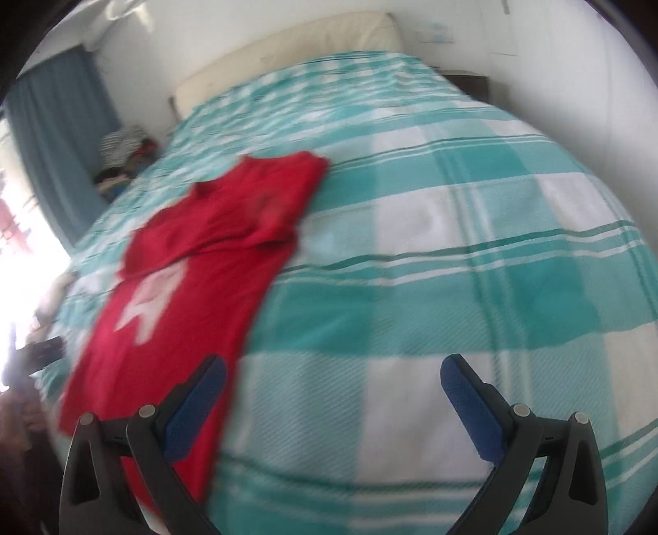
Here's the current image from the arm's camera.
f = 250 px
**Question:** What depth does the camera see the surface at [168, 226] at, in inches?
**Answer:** 15.1 inches

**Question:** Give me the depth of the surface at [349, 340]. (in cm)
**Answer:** 15.8 centimeters

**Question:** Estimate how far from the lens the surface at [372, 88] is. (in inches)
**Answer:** 28.3 inches

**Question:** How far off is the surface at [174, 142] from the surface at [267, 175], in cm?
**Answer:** 161.7 centimeters

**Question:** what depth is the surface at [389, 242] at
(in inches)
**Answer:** 8.4 inches

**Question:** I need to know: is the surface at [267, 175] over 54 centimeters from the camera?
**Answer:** No

